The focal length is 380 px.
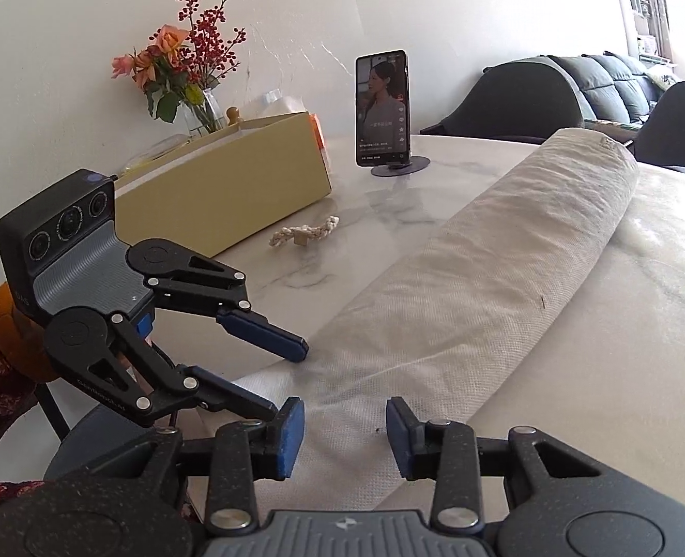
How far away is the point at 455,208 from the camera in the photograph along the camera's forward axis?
0.38 m

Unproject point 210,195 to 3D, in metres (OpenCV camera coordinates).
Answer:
(-0.145, -0.094, 0.407)

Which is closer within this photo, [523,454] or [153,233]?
[523,454]

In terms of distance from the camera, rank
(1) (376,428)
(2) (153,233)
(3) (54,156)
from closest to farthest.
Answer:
(1) (376,428) → (2) (153,233) → (3) (54,156)

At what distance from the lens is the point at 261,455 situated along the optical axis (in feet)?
0.31

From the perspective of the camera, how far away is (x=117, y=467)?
0.222ft

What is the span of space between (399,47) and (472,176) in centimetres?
88.2

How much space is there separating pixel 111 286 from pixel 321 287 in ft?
0.54

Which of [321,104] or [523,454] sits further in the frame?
[321,104]

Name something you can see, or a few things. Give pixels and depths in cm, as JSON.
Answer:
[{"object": "yellow box", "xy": [218, 190], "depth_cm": 41.1}, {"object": "long grey-white non-woven shopping bag", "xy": [497, 288], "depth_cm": 20.6}, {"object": "stand", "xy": [401, 167], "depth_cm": 53.6}]

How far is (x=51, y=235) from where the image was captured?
0.17 m

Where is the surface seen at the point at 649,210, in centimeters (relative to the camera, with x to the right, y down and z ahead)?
(30.0, -7.5, 28.8)

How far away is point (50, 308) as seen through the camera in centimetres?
17.8

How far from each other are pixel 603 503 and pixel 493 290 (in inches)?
6.53

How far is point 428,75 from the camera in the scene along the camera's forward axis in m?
1.18

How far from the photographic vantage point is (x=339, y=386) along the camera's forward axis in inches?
7.53

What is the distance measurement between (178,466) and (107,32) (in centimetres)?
92.8

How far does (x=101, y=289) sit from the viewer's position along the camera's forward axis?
0.664 ft
